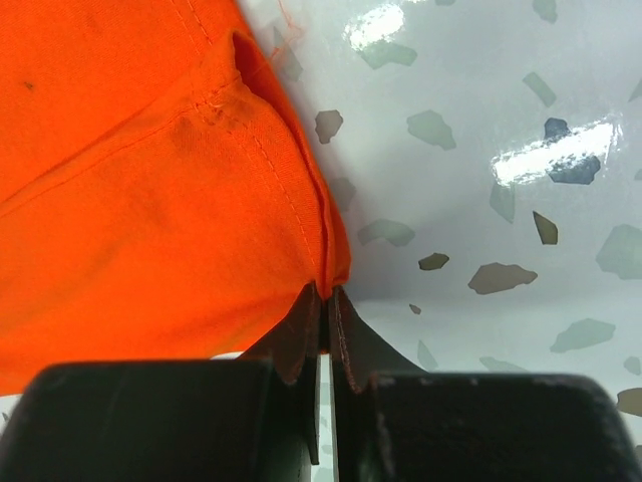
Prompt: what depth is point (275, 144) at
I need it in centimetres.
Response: 12.7 cm

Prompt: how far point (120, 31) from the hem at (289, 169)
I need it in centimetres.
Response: 7.1 cm

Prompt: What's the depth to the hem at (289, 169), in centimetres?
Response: 13.0 cm

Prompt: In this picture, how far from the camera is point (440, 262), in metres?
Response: 0.136 m

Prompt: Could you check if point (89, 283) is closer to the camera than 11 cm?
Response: no

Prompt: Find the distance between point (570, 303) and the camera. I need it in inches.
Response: 5.1 in

